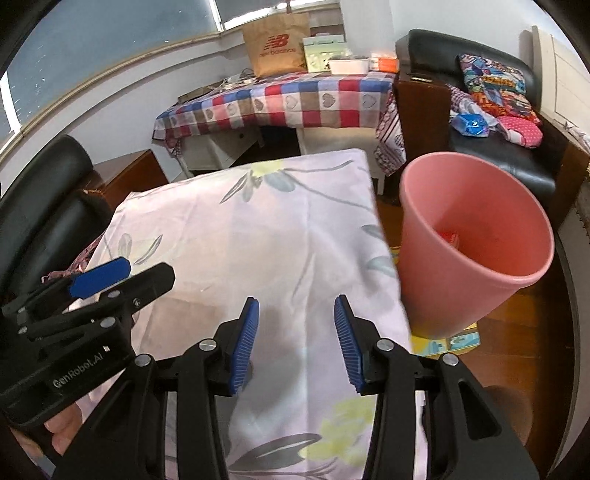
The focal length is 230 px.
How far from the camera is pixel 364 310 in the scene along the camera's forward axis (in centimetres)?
18.3

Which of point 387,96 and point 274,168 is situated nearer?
point 274,168

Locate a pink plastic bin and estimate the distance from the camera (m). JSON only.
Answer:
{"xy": [475, 240], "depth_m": 0.317}

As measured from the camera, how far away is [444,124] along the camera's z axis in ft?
1.834

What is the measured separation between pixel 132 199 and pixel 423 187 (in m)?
0.562

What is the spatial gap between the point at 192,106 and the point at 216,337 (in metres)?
1.242

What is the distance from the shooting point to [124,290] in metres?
0.091

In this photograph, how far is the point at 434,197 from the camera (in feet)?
1.027

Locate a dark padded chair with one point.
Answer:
(40,192)

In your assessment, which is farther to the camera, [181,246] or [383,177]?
[383,177]

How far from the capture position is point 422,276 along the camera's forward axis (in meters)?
0.229

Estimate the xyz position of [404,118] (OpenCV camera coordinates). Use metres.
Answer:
(0.364, -0.420, 0.615)

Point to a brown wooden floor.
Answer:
(516, 332)

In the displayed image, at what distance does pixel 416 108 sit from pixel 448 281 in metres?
0.659

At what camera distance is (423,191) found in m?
0.290

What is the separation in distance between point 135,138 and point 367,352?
1.513 m

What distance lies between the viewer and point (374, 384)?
6.4 centimetres

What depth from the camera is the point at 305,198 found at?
0.982 ft

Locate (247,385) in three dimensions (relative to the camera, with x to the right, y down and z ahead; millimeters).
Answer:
(-41, 120, 162)

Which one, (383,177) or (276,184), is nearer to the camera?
(276,184)
